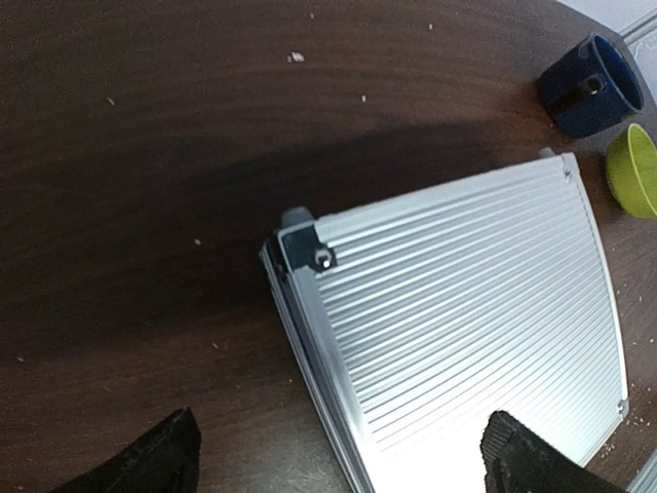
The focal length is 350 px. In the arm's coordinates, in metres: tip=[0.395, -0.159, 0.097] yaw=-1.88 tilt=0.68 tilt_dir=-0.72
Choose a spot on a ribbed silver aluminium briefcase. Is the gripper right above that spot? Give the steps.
Ribbed silver aluminium briefcase: pixel (450, 303)
Spot straight below the gripper: (288, 384)
Gap right in the image ≈ 0.058 m
Gap up in the image ≈ 0.043 m
Image right, in the arm's axes = (cos(yaw), sin(yaw)) = (cos(-1.88), sin(-1.88)) = (-0.304, -0.953)
Image up, in the arm's axes = (-sin(yaw), cos(yaw)) = (0.953, -0.304)
Move = gap right × image right + gap up × image up = 0.058 × (-0.304, -0.953) + 0.043 × (0.953, -0.304) = (0.023, -0.068) m
Goal = tip + move = (0.395, -0.159) + (0.023, -0.068) = (0.418, -0.227) m
Distance to move = √(0.023² + (-0.068)²) = 0.072 m
Lined up (within 0.02 m)? 0.072 ≥ 0.02, so no
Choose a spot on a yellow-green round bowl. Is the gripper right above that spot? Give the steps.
Yellow-green round bowl: pixel (632, 153)
Spot straight below the gripper: (288, 384)
Gap right in the image ≈ 0.325 m
Gap up in the image ≈ 0.190 m
Image right, in the arm's axes = (cos(yaw), sin(yaw)) = (cos(-1.88), sin(-1.88)) = (-0.304, -0.953)
Image up, in the arm's axes = (-sin(yaw), cos(yaw)) = (0.953, -0.304)
Move = gap right × image right + gap up × image up = 0.325 × (-0.304, -0.953) + 0.190 × (0.953, -0.304) = (0.082, -0.367) m
Goal = tip + move = (0.395, -0.159) + (0.082, -0.367) = (0.477, -0.526) m
Distance to move = √(0.082² + (-0.367)²) = 0.376 m
Lined up (within 0.02 m)? 0.376 ≥ 0.02, so no
